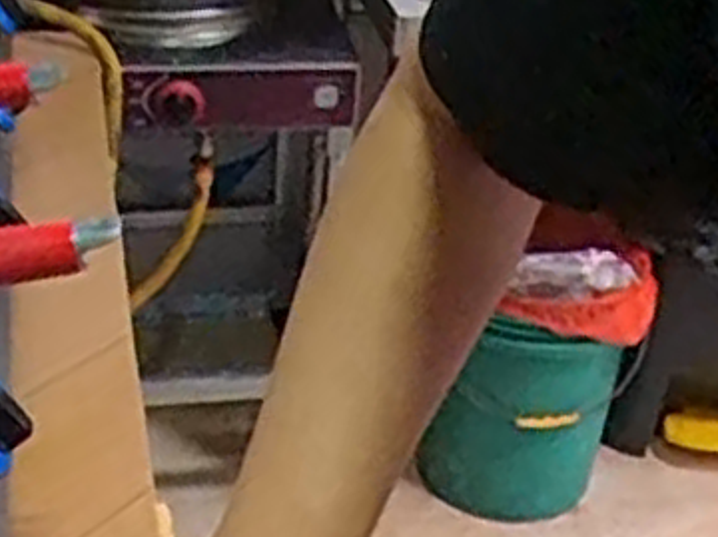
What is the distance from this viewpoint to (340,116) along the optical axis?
1.701m

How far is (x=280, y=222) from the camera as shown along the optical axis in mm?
2260

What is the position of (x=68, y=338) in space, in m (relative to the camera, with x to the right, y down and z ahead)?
(-0.199, 0.048, 0.915)

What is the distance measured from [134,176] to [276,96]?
296mm

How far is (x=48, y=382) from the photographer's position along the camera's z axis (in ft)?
2.935

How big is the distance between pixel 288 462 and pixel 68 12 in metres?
1.076

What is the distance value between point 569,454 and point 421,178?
1.459 m

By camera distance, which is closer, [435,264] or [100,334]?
[435,264]

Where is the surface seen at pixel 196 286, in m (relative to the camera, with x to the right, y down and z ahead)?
(-0.261, 0.029, 2.152)

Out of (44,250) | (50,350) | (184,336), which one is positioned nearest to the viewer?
(44,250)

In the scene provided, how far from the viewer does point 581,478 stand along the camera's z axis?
1892 millimetres

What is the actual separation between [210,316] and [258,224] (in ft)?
0.557

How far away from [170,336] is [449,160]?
67.39 inches

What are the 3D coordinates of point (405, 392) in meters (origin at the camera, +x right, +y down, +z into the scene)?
(0.016, 0.044, 0.474)

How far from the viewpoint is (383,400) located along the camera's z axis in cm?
46.7

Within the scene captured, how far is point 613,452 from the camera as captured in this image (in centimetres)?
198.2

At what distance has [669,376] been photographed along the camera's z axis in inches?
79.75

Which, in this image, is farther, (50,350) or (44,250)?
(50,350)

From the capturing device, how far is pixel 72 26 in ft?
4.710

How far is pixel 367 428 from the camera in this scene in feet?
1.522

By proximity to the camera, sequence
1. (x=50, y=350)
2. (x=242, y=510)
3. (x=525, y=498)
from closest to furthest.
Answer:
(x=242, y=510) < (x=50, y=350) < (x=525, y=498)

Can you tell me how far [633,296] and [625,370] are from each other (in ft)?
0.526

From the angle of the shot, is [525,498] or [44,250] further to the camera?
[525,498]
